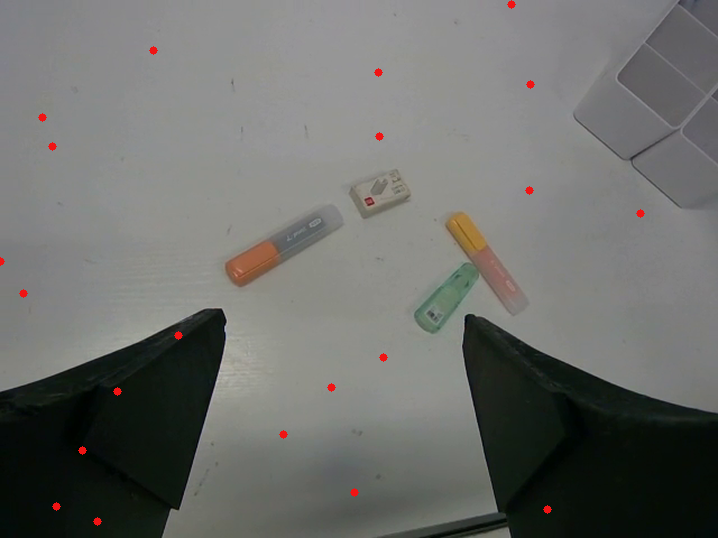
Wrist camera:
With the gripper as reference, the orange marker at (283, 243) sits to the left.
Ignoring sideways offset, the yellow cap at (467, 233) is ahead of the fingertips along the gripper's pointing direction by 0.23 metres.
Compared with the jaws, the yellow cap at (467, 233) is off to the right.
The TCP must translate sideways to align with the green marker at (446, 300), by 0.09 metres right.
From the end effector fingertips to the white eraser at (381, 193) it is 0.30 metres.
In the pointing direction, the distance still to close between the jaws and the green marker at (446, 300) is 0.17 metres.
